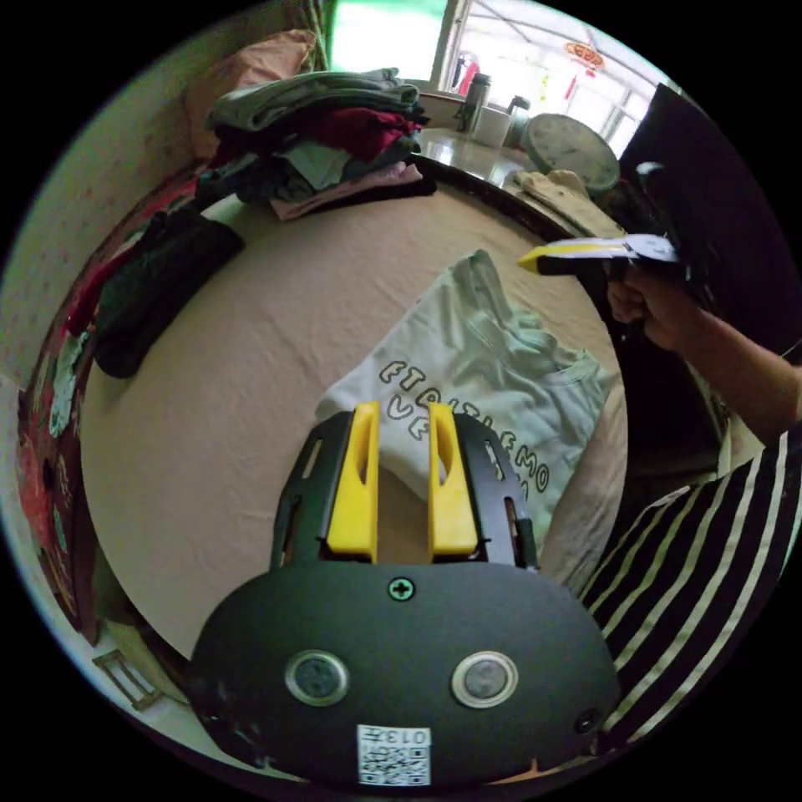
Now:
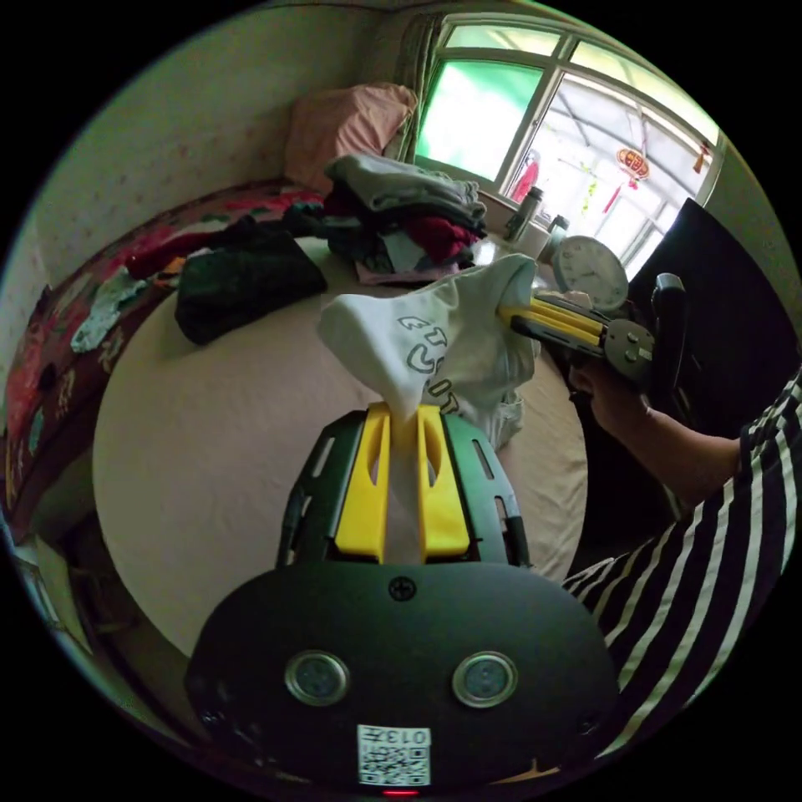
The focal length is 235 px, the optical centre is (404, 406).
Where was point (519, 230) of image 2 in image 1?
[473, 118]
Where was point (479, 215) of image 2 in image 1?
[411, 97]
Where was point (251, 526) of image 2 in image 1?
[232, 569]
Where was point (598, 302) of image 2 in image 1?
[589, 181]
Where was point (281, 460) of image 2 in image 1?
[235, 482]
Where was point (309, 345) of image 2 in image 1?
[233, 321]
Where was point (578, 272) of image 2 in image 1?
[557, 151]
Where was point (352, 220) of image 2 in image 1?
[248, 156]
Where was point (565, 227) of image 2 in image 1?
[527, 108]
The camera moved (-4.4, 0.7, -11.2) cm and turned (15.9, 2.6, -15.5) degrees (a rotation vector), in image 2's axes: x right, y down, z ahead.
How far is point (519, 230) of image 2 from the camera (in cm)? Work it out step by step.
Same point in image 1: (473, 118)
Lens distortion: too large to triangulate
Depth by eye ~ 76.7 cm
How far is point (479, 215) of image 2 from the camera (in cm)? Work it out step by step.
Same point in image 1: (411, 97)
Lens distortion: too large to triangulate
Depth by eye ~ 42.6 cm
